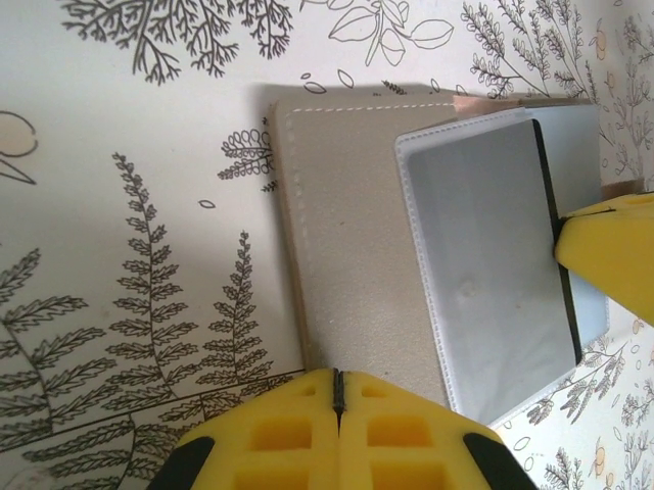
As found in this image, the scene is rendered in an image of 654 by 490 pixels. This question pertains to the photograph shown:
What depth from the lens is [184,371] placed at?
3.15 inches

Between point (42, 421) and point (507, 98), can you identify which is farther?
point (507, 98)

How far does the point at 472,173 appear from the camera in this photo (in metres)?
0.12

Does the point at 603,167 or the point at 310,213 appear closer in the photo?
the point at 310,213

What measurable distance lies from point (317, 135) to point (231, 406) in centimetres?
6.4

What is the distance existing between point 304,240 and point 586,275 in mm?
93

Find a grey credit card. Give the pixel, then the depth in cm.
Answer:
(491, 265), 12.2 cm

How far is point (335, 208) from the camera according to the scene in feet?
0.31

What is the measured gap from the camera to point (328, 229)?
0.09 meters

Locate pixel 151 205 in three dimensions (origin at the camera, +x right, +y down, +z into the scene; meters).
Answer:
(-0.034, -0.008, 0.076)

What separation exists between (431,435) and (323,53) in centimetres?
8.7

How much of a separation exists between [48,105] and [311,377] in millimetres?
70

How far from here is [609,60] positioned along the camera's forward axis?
193mm

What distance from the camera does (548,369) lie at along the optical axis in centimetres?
14.4

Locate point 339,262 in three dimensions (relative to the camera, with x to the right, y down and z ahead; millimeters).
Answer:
(2, 4, 96)

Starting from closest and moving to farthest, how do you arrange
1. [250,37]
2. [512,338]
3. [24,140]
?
[24,140] < [250,37] < [512,338]

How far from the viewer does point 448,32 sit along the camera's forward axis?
0.12 metres

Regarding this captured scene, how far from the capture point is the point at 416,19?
0.12m
